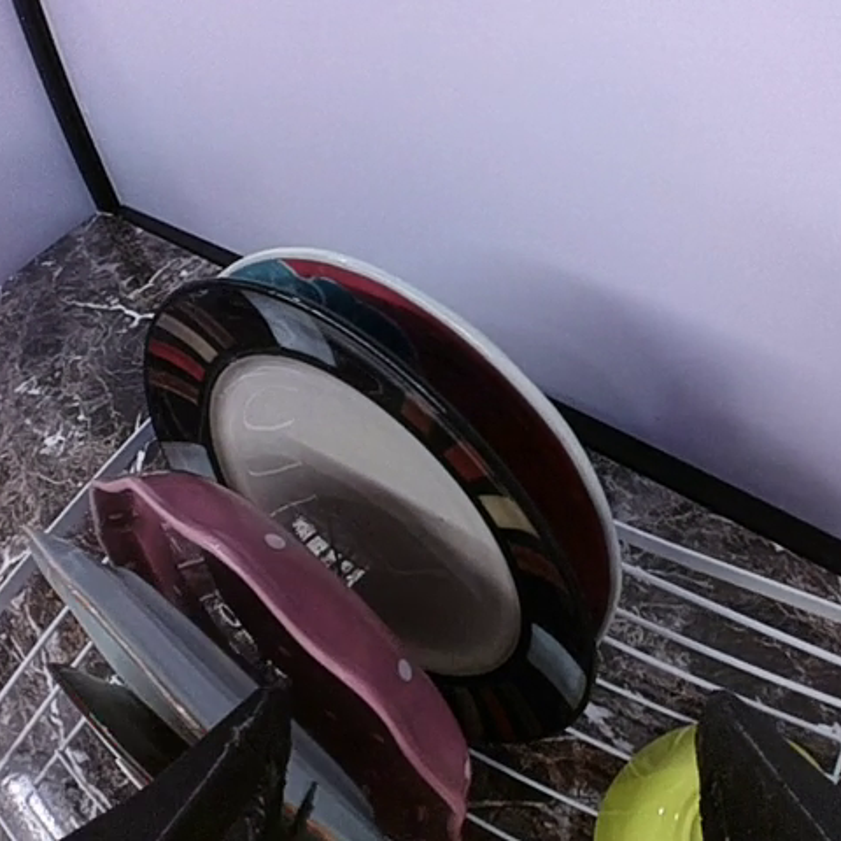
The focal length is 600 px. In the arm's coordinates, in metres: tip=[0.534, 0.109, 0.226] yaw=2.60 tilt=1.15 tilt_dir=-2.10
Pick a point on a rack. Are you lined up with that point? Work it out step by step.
Rack: at (32, 771)
Spot straight below the gripper: (512, 808)
Gap right in the picture ≈ -0.297 m
Gap up in the picture ≈ -0.021 m, ignoring height (the point only appears above the landing spot because of the viewpoint)
Picture right, in the arm's axes = (cos(yaw), sin(yaw)) = (cos(2.60), sin(2.60)) = (-0.857, 0.516)
Picture up, in the arm's axes = (-sin(yaw), cos(yaw)) = (-0.516, -0.857)
Move = gap right * picture right + gap up * picture up = -0.297 * (-0.857, 0.516) + (-0.021) * (-0.516, -0.857) = (0.265, -0.135) m
Goal = tip + move = (0.534, 0.109) + (0.265, -0.135) = (0.799, -0.026) m
Length of the move = sqrt(0.265^2 + (-0.135)^2) = 0.297 m
Lined up (within 0.02 m)? 0.297 >= 0.02, so no
